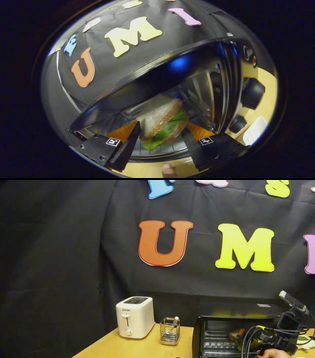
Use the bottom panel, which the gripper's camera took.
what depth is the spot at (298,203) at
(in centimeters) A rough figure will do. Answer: 70
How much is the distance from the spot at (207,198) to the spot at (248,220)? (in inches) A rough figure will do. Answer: 11
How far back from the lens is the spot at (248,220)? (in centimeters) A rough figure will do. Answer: 80
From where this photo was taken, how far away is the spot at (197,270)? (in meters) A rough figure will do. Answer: 0.83
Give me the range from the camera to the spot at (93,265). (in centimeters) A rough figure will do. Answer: 90
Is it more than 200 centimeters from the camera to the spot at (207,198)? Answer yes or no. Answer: No.
